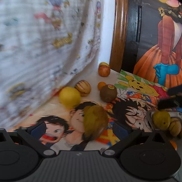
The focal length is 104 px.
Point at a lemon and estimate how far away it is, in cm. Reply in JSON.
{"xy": [70, 97], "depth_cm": 25.1}
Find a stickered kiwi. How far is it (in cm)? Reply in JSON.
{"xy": [108, 92], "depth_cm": 29.3}
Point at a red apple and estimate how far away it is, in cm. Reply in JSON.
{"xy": [104, 69], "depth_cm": 47.5}
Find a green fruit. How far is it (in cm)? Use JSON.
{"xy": [161, 119], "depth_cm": 19.3}
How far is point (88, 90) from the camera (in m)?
0.32
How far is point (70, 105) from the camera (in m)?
0.25
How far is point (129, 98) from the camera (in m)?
0.34
